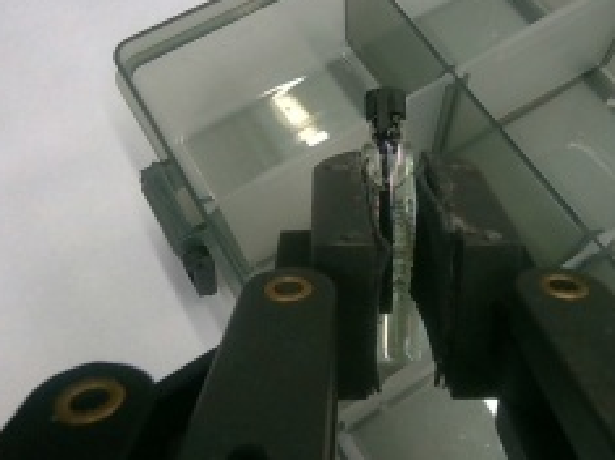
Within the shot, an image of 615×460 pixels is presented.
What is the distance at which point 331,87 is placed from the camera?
17.4 centimetres

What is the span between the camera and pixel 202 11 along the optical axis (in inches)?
5.36

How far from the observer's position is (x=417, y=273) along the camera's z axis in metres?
0.10

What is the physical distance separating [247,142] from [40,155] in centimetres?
6.2

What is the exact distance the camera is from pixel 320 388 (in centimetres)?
5.9

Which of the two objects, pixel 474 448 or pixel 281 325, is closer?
pixel 281 325

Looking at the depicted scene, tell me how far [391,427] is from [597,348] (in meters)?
0.08

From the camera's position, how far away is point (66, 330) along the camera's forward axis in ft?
0.51

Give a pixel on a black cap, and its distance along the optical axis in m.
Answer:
[386, 105], 0.099 m

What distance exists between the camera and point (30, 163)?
0.17m

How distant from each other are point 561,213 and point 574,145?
0.06 meters

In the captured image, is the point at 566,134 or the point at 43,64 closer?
the point at 566,134

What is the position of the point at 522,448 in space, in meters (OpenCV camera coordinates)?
(0.028, 0.028, 0.072)

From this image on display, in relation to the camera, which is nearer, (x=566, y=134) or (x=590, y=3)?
(x=590, y=3)

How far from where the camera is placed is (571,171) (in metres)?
0.16

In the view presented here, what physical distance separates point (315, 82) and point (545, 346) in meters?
0.13

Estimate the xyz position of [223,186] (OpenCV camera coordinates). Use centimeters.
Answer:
(-2.4, -1.3, 16.6)

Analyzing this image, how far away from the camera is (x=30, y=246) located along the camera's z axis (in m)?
0.16
